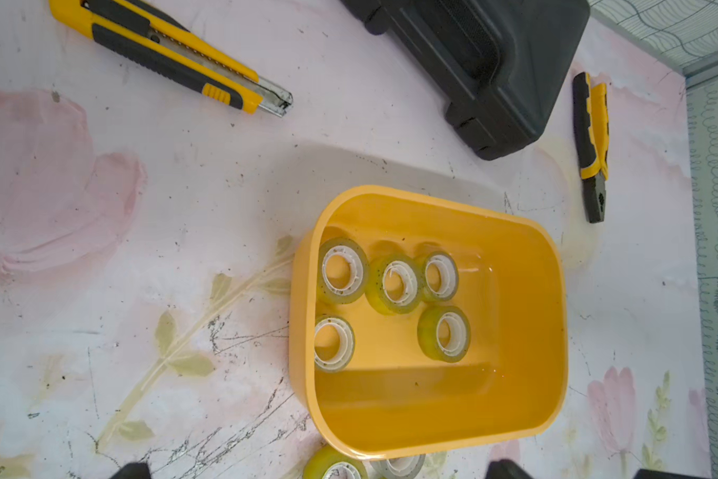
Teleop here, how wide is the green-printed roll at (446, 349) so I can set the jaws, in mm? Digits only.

49

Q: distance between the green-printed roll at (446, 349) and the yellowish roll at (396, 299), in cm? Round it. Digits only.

7

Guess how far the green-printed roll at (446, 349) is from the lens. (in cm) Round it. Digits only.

31

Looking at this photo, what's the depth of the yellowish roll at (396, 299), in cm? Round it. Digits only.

30

